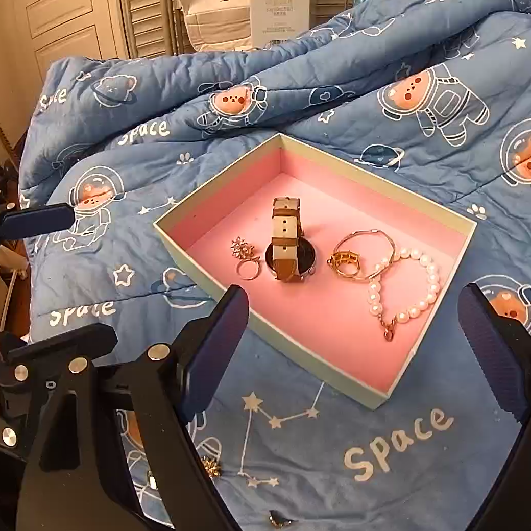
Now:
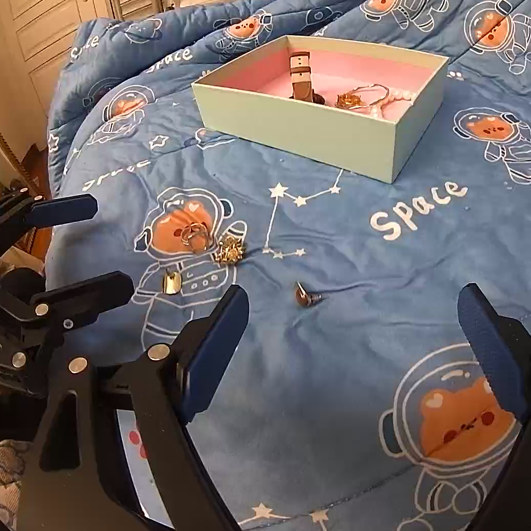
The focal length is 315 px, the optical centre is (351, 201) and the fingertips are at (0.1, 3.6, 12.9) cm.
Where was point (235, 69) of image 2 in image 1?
[206, 194]
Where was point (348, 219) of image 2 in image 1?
[323, 452]
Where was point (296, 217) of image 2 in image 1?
[271, 442]
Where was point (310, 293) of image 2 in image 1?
[281, 519]
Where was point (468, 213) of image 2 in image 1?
[445, 452]
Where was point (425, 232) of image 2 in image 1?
[396, 472]
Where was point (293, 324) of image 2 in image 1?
out of view
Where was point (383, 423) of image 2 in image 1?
out of view
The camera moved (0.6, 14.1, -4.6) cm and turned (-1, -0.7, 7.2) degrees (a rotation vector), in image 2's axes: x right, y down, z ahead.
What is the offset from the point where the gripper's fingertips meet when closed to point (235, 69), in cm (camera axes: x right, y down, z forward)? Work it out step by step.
Same point in image 1: (206, 194)
Lens distortion: too large to triangulate
Estimated depth ~ 29.2 cm
Right of the camera ~ -12.1 cm
Down from the camera ~ -13.8 cm
Offset = (right, down, depth) - fingertips = (-12.1, -13.8, 29.2) - (0.1, 3.6, 12.9) = (-12.2, -17.4, 16.3) cm
Between the fingers? no
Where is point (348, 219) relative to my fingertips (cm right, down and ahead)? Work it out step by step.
Same point in image 1: (323, 452)
Lens distortion: too large to triangulate
Estimated depth ~ 19.4 cm
Right of the camera = (x - centre x) * depth / focal length = (348 - 351) * 19.4 / 315 = -0.2 cm
Down from the camera = (y - centre y) * depth / focal length = (219 - 201) * 19.4 / 315 = 1.1 cm
Offset = (right, down, depth) - fingertips = (-0.2, 1.1, 19.4) - (0.1, 3.6, 12.9) = (-0.3, -2.5, 6.5) cm
Between the fingers? no
